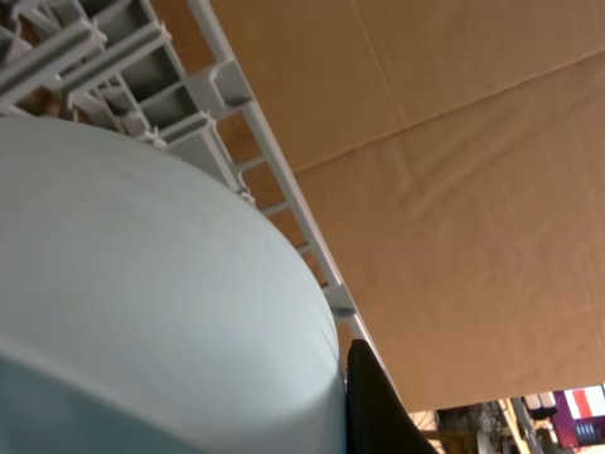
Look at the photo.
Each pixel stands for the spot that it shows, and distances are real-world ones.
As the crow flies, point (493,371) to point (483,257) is 18.5 cm.
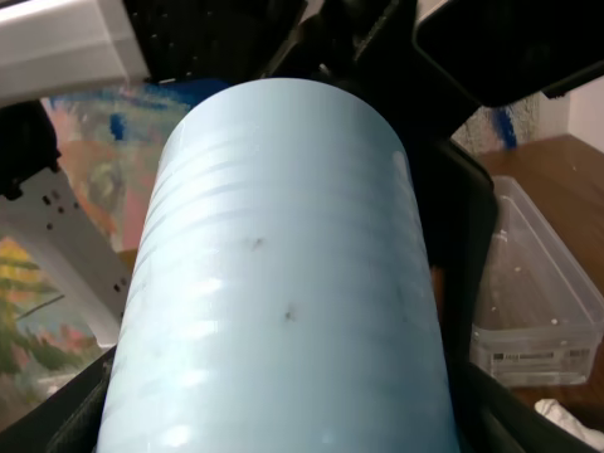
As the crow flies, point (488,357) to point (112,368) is 43.5 cm.
